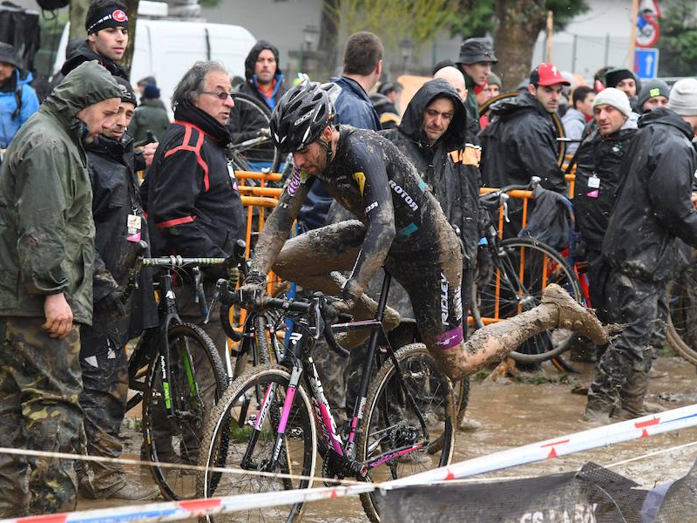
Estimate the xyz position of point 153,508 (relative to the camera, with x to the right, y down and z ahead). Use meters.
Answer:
(-0.58, 0.73, 6.65)

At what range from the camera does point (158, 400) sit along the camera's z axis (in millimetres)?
12464

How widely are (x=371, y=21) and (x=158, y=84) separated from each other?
3015 centimetres

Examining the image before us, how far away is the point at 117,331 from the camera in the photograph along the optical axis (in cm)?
1213

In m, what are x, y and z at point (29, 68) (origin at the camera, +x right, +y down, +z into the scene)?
(-4.48, -2.71, 31.64)

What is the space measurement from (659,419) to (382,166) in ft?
6.24

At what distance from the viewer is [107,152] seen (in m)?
12.0

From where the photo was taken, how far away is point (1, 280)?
10.0m

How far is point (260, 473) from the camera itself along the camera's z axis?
843 cm

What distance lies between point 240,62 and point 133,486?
2446 centimetres

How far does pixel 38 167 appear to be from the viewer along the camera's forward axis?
9.86 m

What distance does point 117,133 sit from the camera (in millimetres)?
12041

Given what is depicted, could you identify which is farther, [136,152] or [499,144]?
[499,144]

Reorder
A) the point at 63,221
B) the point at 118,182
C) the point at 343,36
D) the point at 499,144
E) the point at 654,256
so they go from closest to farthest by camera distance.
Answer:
1. the point at 63,221
2. the point at 118,182
3. the point at 654,256
4. the point at 499,144
5. the point at 343,36

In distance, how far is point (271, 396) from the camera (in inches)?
397

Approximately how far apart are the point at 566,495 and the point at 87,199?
3.11 m

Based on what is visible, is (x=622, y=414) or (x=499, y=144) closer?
(x=622, y=414)

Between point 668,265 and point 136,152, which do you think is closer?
point 136,152

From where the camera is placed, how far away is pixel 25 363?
33.3ft

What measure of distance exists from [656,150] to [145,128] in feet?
46.5

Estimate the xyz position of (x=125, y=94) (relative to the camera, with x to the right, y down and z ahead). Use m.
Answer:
(-1.17, -0.88, 11.85)

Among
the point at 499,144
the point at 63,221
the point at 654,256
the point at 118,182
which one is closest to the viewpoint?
the point at 63,221

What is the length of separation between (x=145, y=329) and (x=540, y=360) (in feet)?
21.3
